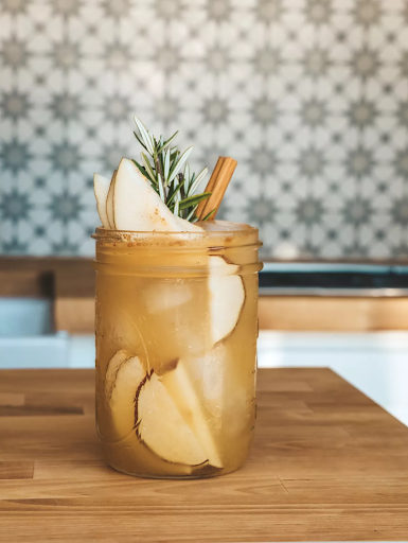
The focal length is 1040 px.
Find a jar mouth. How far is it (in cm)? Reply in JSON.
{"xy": [187, 235], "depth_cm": 49.3}
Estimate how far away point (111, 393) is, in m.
0.51
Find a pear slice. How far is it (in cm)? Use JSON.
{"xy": [192, 410], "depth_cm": 50.1}
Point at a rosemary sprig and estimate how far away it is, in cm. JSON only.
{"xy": [171, 173], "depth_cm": 54.7}
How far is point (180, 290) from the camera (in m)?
0.50
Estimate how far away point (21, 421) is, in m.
0.60
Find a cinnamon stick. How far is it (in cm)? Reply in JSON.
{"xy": [210, 187], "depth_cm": 53.5}
